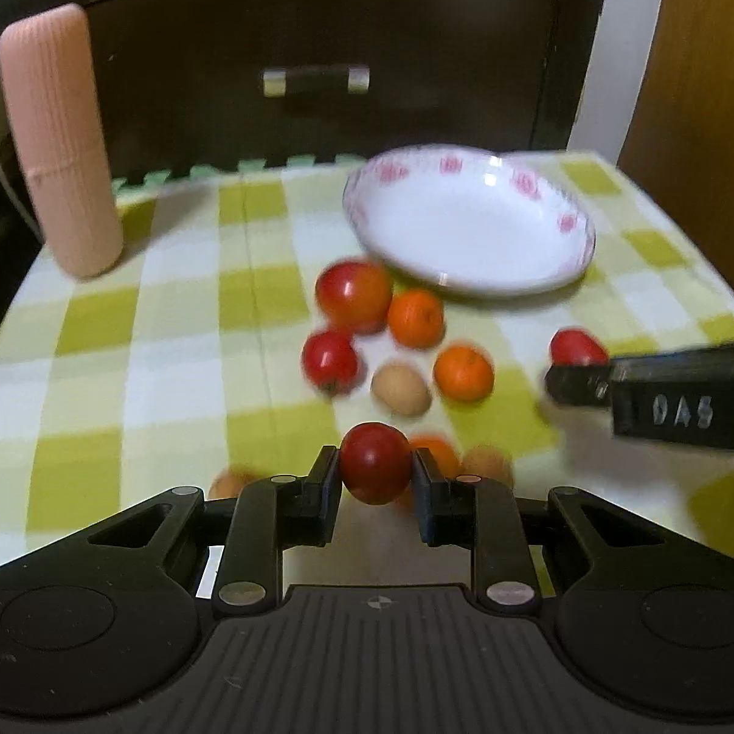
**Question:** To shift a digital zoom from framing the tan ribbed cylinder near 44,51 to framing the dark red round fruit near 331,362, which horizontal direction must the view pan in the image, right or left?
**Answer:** Right.

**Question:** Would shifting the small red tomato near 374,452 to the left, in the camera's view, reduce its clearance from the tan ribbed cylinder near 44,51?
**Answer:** Yes.

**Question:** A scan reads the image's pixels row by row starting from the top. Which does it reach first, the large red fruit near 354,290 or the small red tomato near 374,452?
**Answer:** The large red fruit.

